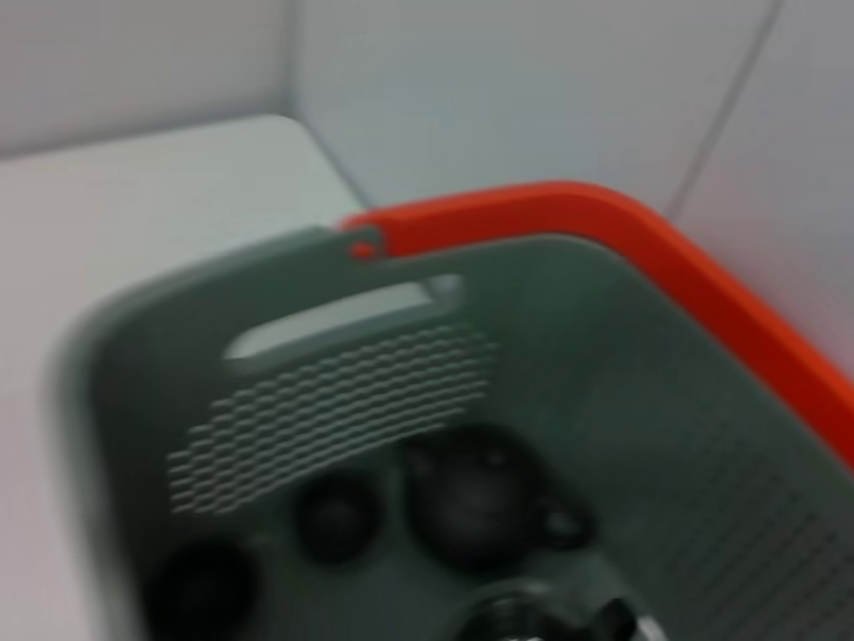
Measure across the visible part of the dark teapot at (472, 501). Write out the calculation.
True size ≈ 8.3 cm
Edge pixels: (409, 516), (550, 483)
Apparent size = sqrt((550 - 409)^2 + (516 - 483)^2) = 145 px
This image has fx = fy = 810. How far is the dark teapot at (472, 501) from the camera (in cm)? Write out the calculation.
Depth = focal length * true size / apparent size = 810 * 8.3 / 145 = 46.4 cm
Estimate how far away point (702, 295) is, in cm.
38.0
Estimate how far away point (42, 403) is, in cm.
48.1
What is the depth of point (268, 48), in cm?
64.1
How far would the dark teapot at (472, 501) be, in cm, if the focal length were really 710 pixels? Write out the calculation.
Depth = focal length * true size / apparent size = 710 * 8.3 / 145 = 40.6 cm
